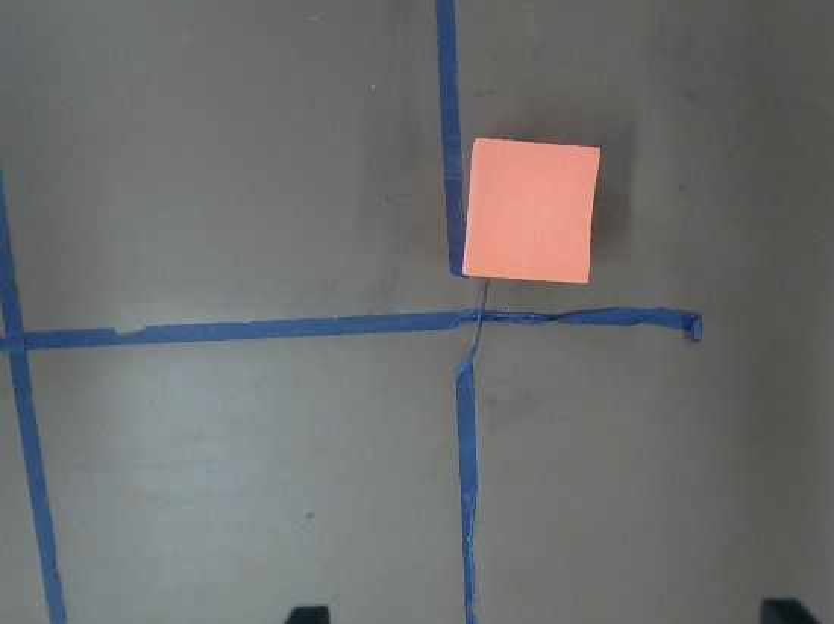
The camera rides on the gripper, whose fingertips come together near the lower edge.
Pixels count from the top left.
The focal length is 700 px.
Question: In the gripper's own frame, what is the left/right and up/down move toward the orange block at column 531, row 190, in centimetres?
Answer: right by 0.6 centimetres, up by 12.1 centimetres

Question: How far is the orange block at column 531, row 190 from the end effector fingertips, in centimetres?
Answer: 21.4 centimetres

